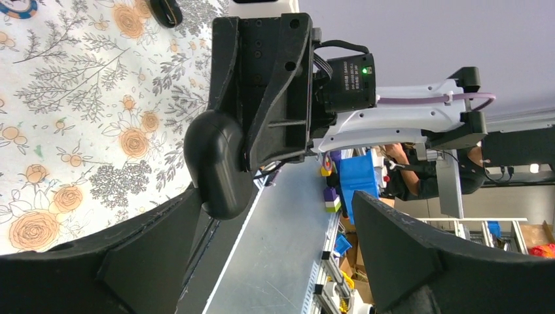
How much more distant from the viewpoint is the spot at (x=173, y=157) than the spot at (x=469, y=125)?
7.0 cm.

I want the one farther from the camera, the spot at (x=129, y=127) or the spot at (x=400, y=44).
The spot at (x=400, y=44).

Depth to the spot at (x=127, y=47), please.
38.7 cm.

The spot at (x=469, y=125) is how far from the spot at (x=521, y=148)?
62.9 cm.

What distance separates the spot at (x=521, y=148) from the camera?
80.2 cm.

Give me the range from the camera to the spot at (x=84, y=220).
31.7 cm.

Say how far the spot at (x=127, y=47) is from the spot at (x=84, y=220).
23.7 cm.

